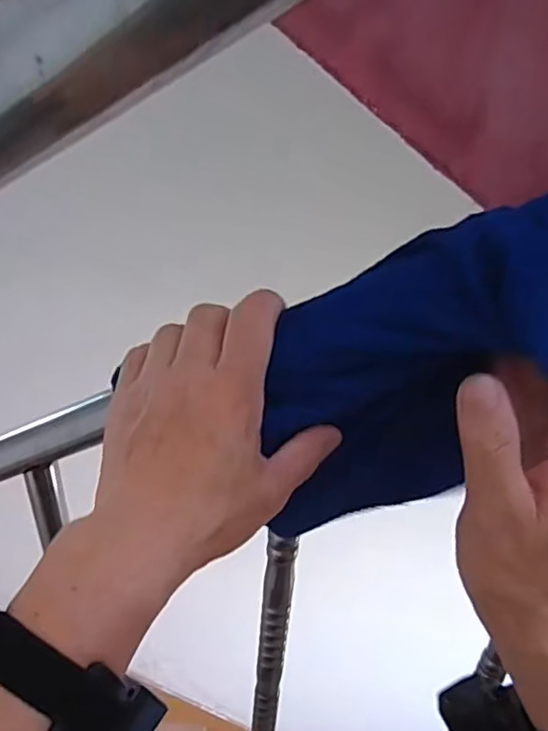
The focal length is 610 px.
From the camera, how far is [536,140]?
1.241ft

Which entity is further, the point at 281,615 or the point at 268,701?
the point at 268,701

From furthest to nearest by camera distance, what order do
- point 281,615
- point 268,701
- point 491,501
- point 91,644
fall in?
point 268,701
point 281,615
point 491,501
point 91,644

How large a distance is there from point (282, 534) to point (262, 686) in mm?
181

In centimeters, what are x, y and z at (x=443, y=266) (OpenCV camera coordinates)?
(7.7, -3.9, 29.2)

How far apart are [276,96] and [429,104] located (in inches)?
19.23

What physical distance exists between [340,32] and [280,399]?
0.204 meters

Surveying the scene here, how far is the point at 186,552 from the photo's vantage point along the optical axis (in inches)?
10.31

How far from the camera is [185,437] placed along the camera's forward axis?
0.287 metres

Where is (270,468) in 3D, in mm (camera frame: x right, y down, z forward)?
(-2, 56, 302)

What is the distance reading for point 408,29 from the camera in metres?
0.371

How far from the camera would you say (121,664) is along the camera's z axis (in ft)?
0.769

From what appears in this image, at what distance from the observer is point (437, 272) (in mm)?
293

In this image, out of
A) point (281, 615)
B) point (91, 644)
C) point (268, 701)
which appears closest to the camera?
point (91, 644)

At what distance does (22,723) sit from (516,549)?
0.698 feet

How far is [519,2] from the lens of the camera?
1.170ft

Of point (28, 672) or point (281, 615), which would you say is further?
point (281, 615)

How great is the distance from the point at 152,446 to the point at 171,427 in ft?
0.042

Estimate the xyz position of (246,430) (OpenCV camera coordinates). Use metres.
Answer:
(-0.014, 0.036, 0.295)

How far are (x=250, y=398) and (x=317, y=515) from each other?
125 mm

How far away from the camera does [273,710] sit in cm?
48.6

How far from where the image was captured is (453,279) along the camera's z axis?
0.288 meters
